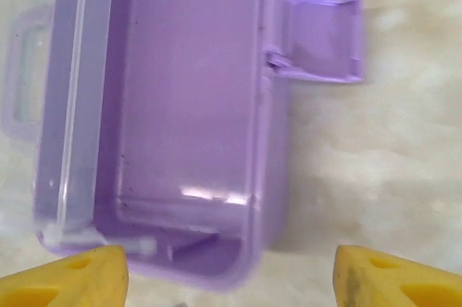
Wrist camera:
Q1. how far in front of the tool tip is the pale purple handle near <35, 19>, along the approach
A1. 30.2 cm.

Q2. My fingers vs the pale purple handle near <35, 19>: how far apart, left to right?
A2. 19.1 cm to the left.

